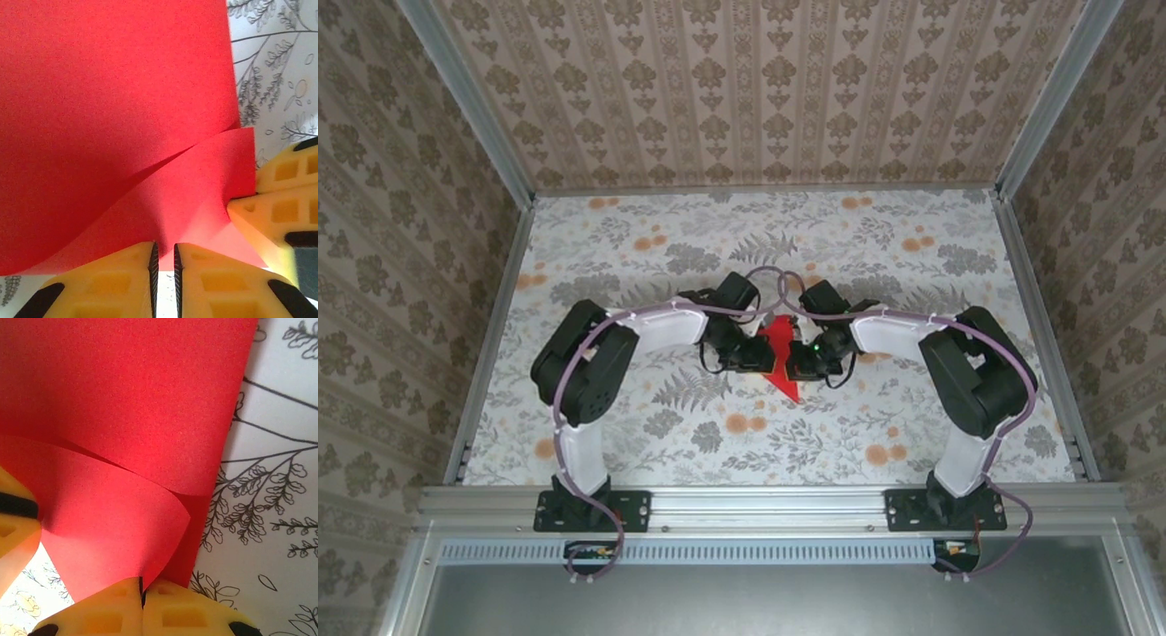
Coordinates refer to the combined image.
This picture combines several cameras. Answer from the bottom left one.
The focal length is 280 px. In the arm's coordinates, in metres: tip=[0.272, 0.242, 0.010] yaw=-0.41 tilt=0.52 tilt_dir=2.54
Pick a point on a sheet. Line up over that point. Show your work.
Sheet: at (117, 410)
Going straight down, the gripper lands at: (144, 588)
Gap right in the picture ~ -0.006 m
Gap up in the picture ~ 0.059 m
Picture right, in the arm's axes = (cos(yaw), sin(yaw)) = (cos(-0.41), sin(-0.41)) = (0.917, -0.399)
Picture up, in the arm's axes = (-sin(yaw), cos(yaw)) = (0.399, 0.917)
Move = gap right * picture right + gap up * picture up = -0.006 * (0.917, -0.399) + 0.059 * (0.399, 0.917) = (0.018, 0.056) m
Goal = tip + move = (0.272, 0.242) + (0.018, 0.056) = (0.290, 0.298) m
Length of the move = sqrt(0.018**2 + 0.056**2) = 0.059 m
Already lined up (within 0.02 m)? 0.059 >= 0.02, so no
